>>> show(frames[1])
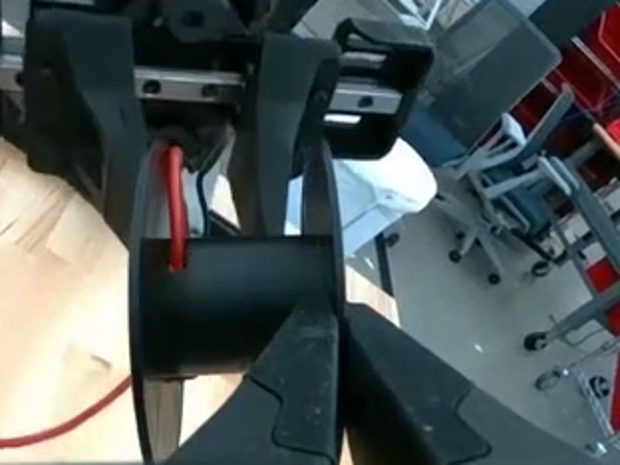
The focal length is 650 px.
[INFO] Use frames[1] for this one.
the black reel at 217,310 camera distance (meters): 0.113
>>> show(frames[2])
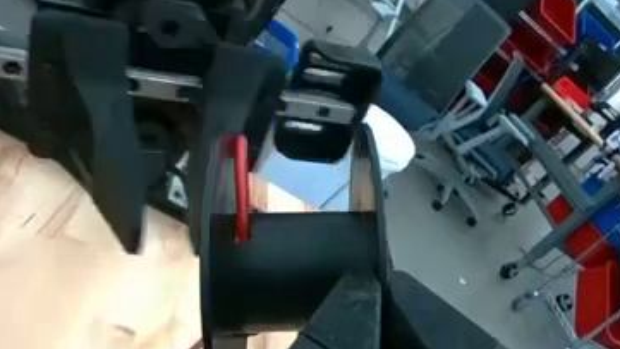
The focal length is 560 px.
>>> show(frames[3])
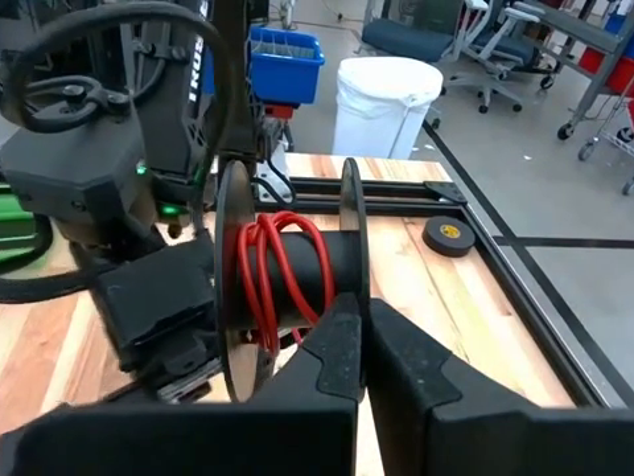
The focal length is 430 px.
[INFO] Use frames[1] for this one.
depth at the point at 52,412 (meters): 0.429
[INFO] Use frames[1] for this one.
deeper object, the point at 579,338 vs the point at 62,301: point at 579,338
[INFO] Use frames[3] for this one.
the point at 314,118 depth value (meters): 2.669
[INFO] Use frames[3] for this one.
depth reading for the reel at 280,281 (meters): 0.124
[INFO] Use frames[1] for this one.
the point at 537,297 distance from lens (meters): 4.177
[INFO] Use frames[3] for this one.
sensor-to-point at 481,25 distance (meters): 2.966
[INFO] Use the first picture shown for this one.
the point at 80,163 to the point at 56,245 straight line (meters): 0.361
